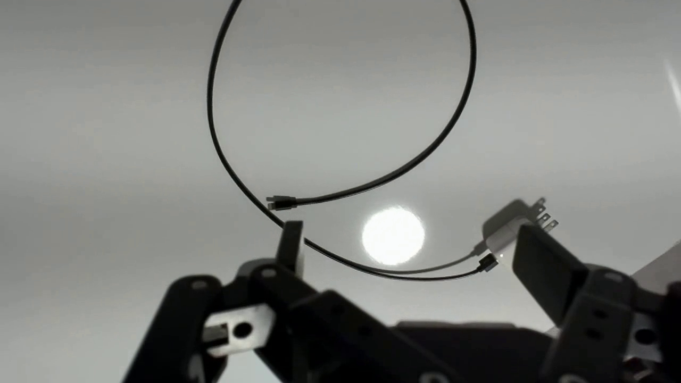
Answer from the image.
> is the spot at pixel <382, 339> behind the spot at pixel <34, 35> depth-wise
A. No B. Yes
A
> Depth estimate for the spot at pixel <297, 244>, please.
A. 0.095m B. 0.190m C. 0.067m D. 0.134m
D
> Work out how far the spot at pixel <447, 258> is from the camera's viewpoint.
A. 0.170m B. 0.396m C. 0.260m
B
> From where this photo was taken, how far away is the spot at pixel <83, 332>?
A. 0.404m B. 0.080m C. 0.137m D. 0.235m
A
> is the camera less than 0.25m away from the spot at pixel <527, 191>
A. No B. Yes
A
